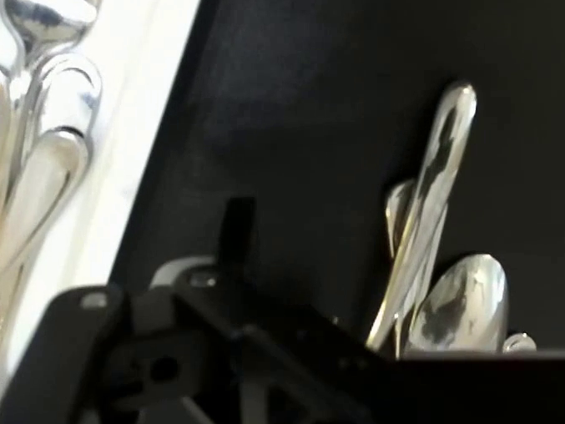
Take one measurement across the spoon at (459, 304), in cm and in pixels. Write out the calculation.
True size ≈ 3.3 cm
Edge pixels: (420, 305), (507, 303)
Size in pixels = √((507 − 420)² + (305 − 303)²) = 87 px
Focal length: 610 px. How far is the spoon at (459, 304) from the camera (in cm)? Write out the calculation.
Depth = focal length × true size / size in pixels = 610 × 3.3 / 87 = 23.1 cm
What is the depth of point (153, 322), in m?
0.113
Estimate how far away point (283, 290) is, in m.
0.229
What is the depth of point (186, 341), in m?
0.111
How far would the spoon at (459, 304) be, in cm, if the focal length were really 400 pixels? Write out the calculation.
Depth = focal length × true size / size in pixels = 400 × 3.3 / 87 = 15.2 cm
